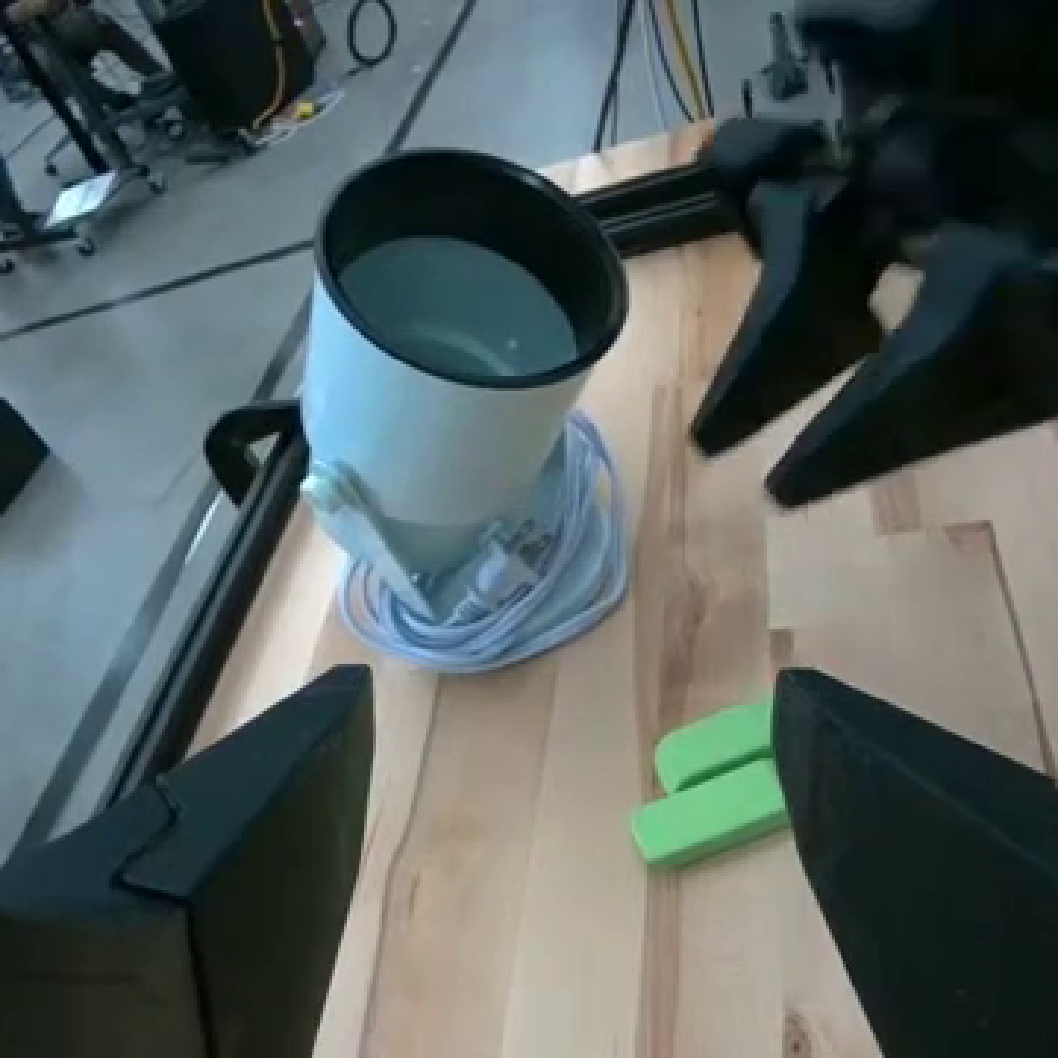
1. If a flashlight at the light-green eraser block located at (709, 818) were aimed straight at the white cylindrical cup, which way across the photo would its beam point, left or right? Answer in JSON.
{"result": "left"}
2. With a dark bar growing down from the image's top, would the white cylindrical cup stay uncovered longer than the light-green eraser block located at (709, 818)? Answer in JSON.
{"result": "no"}
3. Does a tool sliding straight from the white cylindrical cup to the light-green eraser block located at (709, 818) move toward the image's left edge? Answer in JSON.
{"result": "no"}
